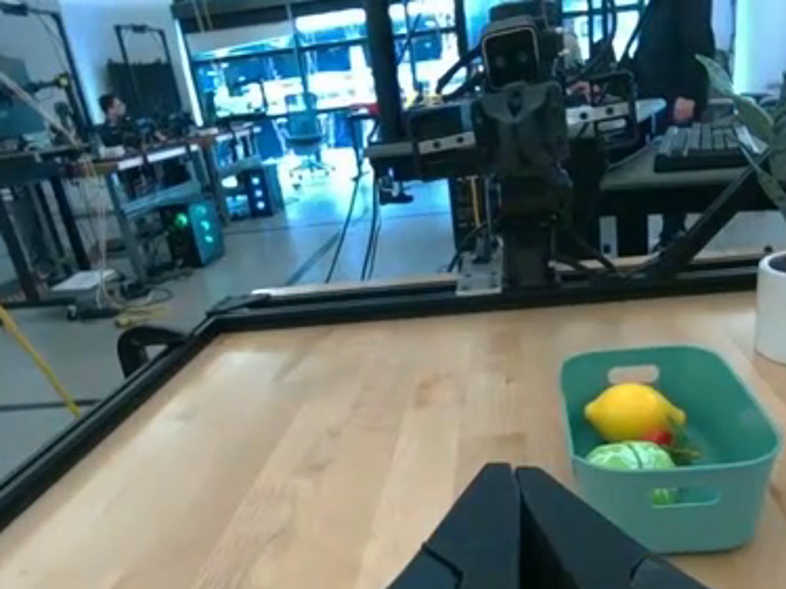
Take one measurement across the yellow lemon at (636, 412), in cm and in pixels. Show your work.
Actual span ≈ 5.9 cm
Edge pixels: (585, 412), (682, 412)
Span in pixels = 682 - 585 = 97 px
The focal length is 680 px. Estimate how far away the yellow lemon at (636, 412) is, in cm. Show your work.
Depth = focal length × actual span / span in pixels = 680 × 5.9 / 97 = 41.4 cm
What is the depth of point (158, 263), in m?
4.42
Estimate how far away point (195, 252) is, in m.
4.40
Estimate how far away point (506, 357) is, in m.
0.63
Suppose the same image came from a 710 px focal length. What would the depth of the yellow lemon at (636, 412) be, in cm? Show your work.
Depth = focal length × actual span / span in pixels = 710 × 5.9 / 97 = 43.2 cm
